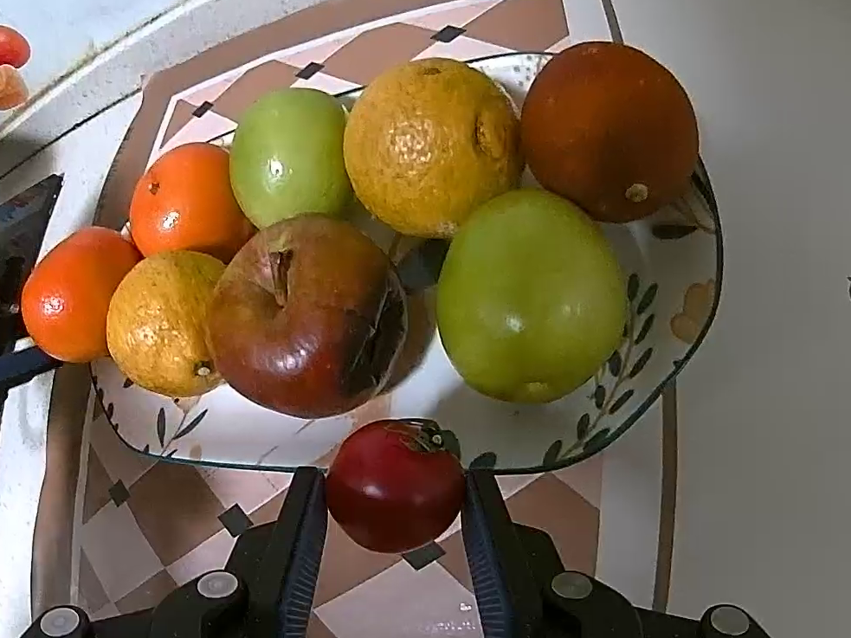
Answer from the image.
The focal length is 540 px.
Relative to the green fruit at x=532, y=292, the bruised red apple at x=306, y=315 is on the left in the image.
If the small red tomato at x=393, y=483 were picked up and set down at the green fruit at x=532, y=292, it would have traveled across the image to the right.
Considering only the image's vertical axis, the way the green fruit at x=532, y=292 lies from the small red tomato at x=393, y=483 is up.
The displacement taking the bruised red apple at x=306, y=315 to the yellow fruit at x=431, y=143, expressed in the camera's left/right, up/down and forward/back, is 3.5 cm right, 5.0 cm up and 0.0 cm back.
